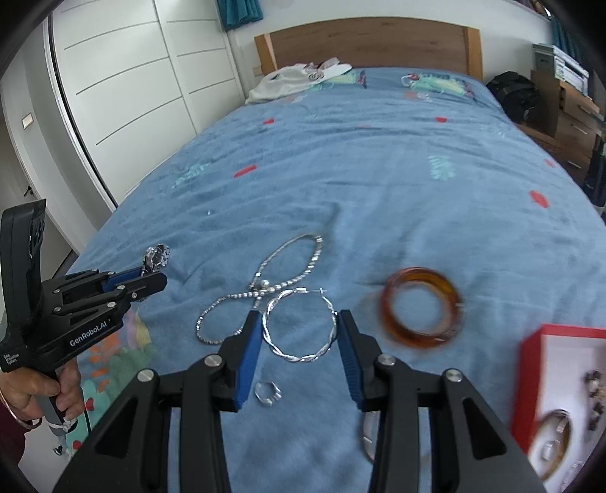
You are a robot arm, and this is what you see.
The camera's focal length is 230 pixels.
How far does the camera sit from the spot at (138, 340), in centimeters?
21.1 centimeters.
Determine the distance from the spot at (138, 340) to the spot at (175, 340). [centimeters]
6.2 centimeters.
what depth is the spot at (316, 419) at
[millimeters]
138 millimeters.
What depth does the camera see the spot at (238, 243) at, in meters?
0.274 meters.
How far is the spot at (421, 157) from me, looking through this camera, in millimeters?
344 millimeters.
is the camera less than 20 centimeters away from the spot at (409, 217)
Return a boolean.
False
